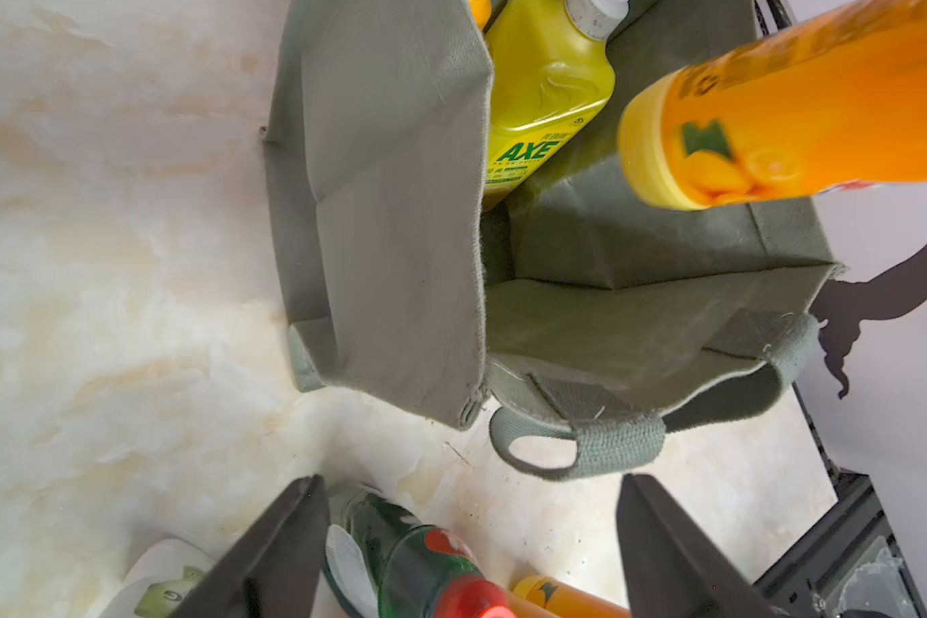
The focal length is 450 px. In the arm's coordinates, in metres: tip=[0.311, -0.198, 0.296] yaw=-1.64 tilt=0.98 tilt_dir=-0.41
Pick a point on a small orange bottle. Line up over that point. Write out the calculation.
Small orange bottle: at (573, 604)
Spot straight below the gripper: (293, 481)
Error right in the picture ≈ 0.193 m
Error up in the picture ≈ -0.074 m
Picture right, in the arm's axes = (cos(yaw), sin(yaw)) = (cos(-1.64), sin(-1.64)) = (-0.069, -0.998)
Picture up, in the arm's axes = (-sin(yaw), cos(yaw)) = (0.998, -0.069)
Move = error right × picture right + error up × picture up = 0.193 × (-0.069, -0.998) + (-0.074) × (0.998, -0.069) = (-0.087, -0.188) m
Target = tip + move = (0.311, -0.198) + (-0.087, -0.188) = (0.224, -0.386) m
Distance to move = √((-0.087)² + (-0.188)²) = 0.207 m
Already lined up (within 0.02 m)? 0.207 ≥ 0.02, so no
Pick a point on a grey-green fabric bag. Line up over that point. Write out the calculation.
Grey-green fabric bag: at (627, 321)
Spot straight below the gripper: (293, 481)
Error right in the picture ≈ 0.163 m
Error up in the picture ≈ 0.086 m
Picture right, in the arm's axes = (cos(yaw), sin(yaw)) = (cos(-1.64), sin(-1.64)) = (-0.069, -0.998)
Picture up, in the arm's axes = (-sin(yaw), cos(yaw)) = (0.998, -0.069)
Move = error right × picture right + error up × picture up = 0.163 × (-0.069, -0.998) + 0.086 × (0.998, -0.069) = (0.075, -0.169) m
Target = tip + move = (0.311, -0.198) + (0.075, -0.169) = (0.386, -0.367) m
Distance to move = √(0.075² + (-0.169)²) = 0.185 m
Already lined up (within 0.02 m)? 0.185 ≥ 0.02, so no
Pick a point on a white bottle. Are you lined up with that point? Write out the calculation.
White bottle: at (162, 592)
Spot straight below the gripper: (293, 481)
Error right in the picture ≈ -0.061 m
Error up in the picture ≈ -0.039 m
Picture right, in the arm's axes = (cos(yaw), sin(yaw)) = (cos(-1.64), sin(-1.64)) = (-0.069, -0.998)
Picture up, in the arm's axes = (-sin(yaw), cos(yaw)) = (0.998, -0.069)
Move = error right × picture right + error up × picture up = -0.061 × (-0.069, -0.998) + (-0.039) × (0.998, -0.069) = (-0.035, 0.064) m
Target = tip + move = (0.311, -0.198) + (-0.035, 0.064) = (0.276, -0.134) m
Distance to move = √((-0.035)² + 0.064²) = 0.073 m
Lined up (within 0.02 m)? 0.073 ≥ 0.02, so no
